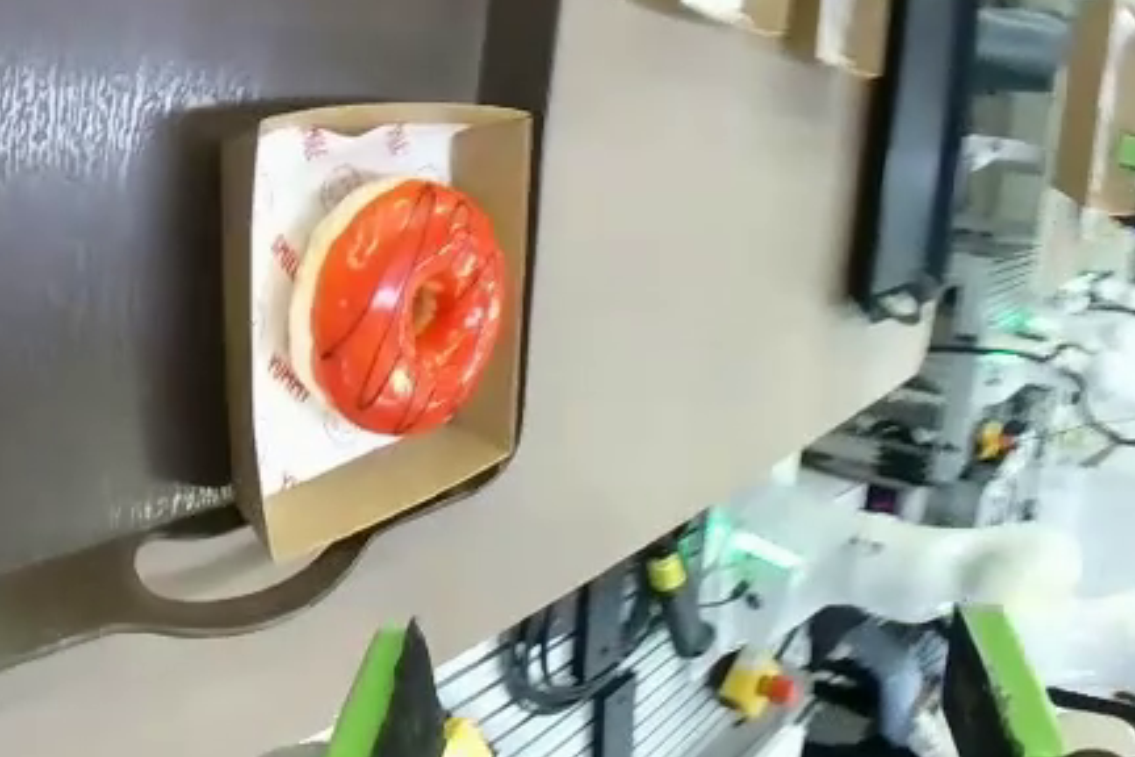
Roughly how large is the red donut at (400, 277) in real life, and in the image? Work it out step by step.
True span ~ 8.9 cm
Edges: (378, 433), (414, 180)
Span in pixels = sqrt((414 - 378)**2 + (433 - 180)**2) = 256 px
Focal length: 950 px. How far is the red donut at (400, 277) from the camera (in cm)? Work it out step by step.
Distance = focal length * true span / span in pixels = 950 * 8.9 / 256 = 33.0 cm
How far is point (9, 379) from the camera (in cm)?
22.5
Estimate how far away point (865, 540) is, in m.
1.04
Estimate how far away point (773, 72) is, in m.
0.62
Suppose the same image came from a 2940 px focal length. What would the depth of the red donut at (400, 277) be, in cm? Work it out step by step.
Distance = focal length * true span / span in pixels = 2940 * 8.9 / 256 = 102.2 cm
